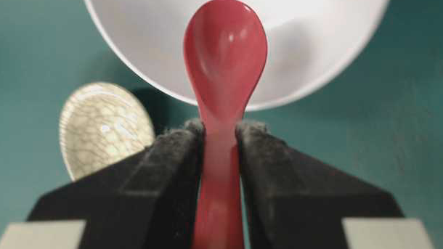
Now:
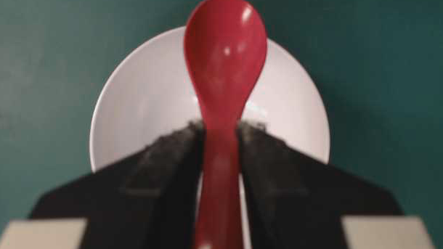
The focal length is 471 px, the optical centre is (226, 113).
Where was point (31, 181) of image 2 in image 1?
[41, 22]
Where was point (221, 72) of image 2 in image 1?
moved
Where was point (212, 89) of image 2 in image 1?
moved
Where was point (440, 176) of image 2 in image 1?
out of view
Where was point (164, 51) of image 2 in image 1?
out of view
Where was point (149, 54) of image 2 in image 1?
out of view
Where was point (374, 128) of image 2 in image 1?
out of view
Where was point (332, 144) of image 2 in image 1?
out of view
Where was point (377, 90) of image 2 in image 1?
out of view
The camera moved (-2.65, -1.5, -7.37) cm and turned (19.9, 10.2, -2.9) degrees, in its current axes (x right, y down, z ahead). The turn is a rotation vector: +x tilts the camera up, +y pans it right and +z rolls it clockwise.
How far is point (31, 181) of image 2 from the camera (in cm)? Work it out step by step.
Same point in image 1: (41, 22)
Lens distortion: small
With the camera's turn undone = (41, 22) rotated by (-19.9, -10.2, 2.9) degrees = (-61, 175)
Parallax in x = -61 - 31 = -92 px
Pixels from centre = -61 - 226 = -287 px
Depth = (focal length × move right - pixels from centre × move ahead) / parallax = (471 × (-2.65) - (-287) × (-7.37)) / (-92) = (-1248.15 - 2115.19) / (-92) = -3363.34 / (-92) = 36.6 cm
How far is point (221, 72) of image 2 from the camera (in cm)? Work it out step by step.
Same point in image 1: it moved, so can't triangulate
Depth ≈ 17.9 cm
